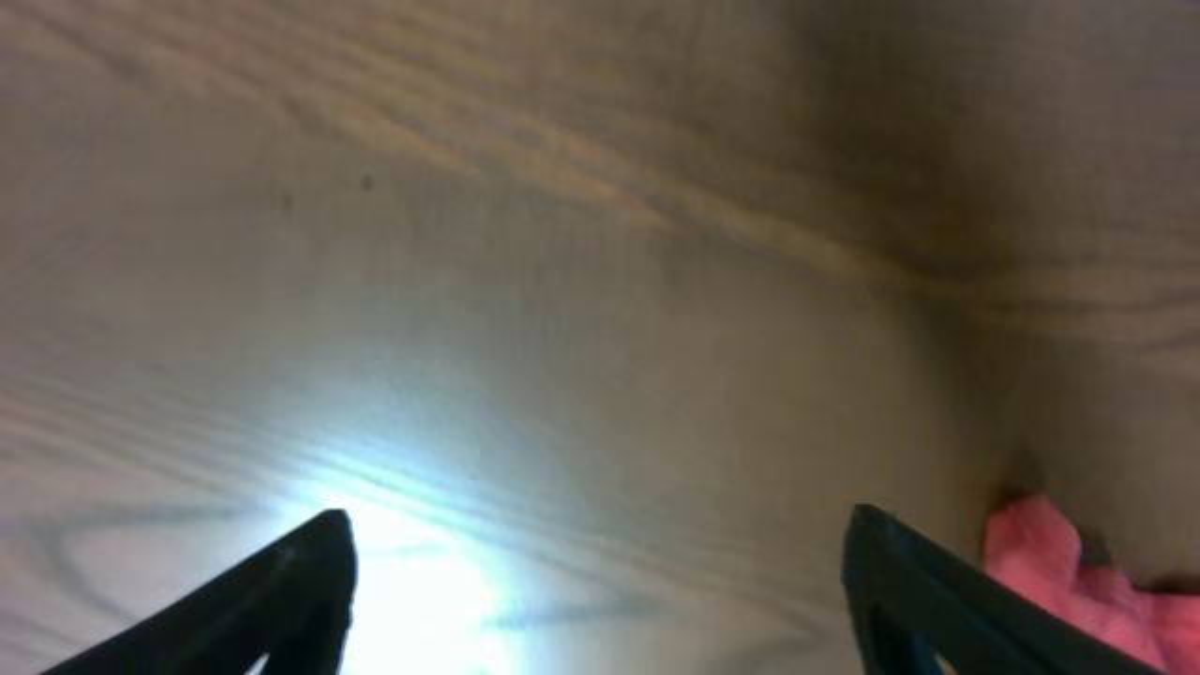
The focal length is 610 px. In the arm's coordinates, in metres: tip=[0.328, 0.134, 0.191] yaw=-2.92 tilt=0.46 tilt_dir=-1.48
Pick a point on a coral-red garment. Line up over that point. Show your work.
Coral-red garment: at (1148, 621)
Spot straight below the gripper: (567, 418)
Offset right in the picture ≈ 0.294 m
Offset up in the picture ≈ -0.102 m
Picture right, in the arm's axes = (cos(yaw), sin(yaw)) = (cos(-2.92), sin(-2.92)) = (-0.976, -0.220)
Picture up, in the arm's axes = (-sin(yaw), cos(yaw)) = (0.220, -0.976)
Move = offset right × picture right + offset up × picture up = 0.294 × (-0.976, -0.220) + (-0.102) × (0.220, -0.976) = (-0.309, 0.035) m
New position = tip + move = (0.328, 0.134) + (-0.309, 0.035) = (0.019, 0.169) m
Length of the move = √((-0.309)² + 0.035²) = 0.311 m
Already lined up (within 0.02 m)? 0.311 ≥ 0.02, so no
